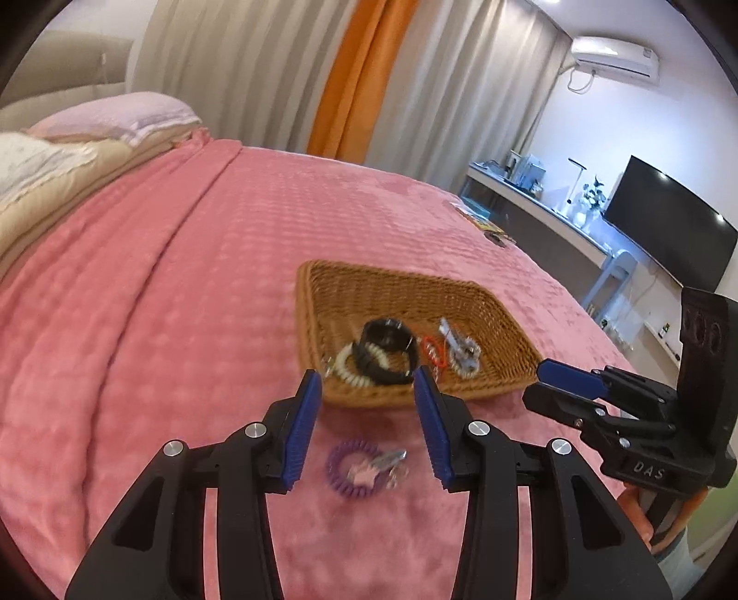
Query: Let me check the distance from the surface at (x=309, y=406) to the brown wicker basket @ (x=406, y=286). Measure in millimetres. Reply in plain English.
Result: Straight-line distance, the surface at (x=309, y=406) to the brown wicker basket @ (x=406, y=286): 293 millimetres.
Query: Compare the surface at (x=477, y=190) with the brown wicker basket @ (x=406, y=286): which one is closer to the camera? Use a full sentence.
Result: Of the brown wicker basket @ (x=406, y=286) and the surface at (x=477, y=190), the one nearer the lens is the brown wicker basket @ (x=406, y=286).
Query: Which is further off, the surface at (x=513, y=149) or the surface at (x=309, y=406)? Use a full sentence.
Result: In terms of distance to the camera, between the surface at (x=513, y=149) and the surface at (x=309, y=406) the larger belongs to the surface at (x=513, y=149).
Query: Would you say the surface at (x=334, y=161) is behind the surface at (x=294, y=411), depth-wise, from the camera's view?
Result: Yep
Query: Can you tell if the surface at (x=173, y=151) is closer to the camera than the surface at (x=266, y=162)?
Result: Yep
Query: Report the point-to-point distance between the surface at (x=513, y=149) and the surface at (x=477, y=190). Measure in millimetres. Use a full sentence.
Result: The 3D distance between the surface at (x=513, y=149) and the surface at (x=477, y=190) comes to 558 millimetres.
